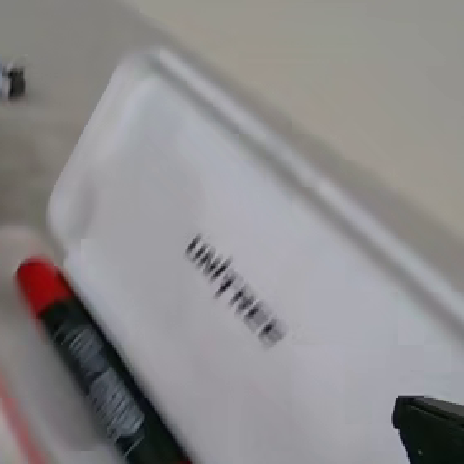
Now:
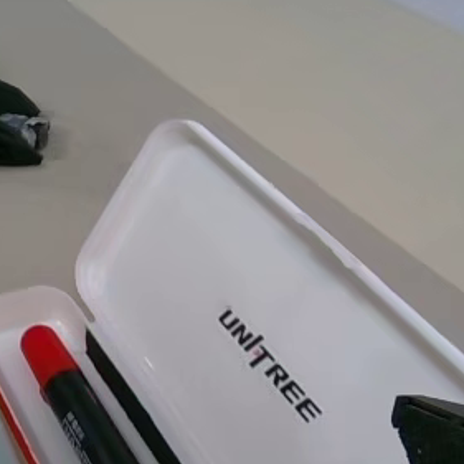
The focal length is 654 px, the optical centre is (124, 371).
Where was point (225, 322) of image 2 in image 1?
[194, 250]
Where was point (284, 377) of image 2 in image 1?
[251, 299]
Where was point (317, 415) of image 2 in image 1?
[282, 337]
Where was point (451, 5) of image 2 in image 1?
out of view
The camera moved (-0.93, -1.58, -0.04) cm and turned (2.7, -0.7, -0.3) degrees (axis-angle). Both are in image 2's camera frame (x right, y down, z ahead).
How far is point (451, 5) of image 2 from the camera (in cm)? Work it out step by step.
Same point in image 1: out of view, so can't triangulate
Depth by eye ≈ 67.4 cm
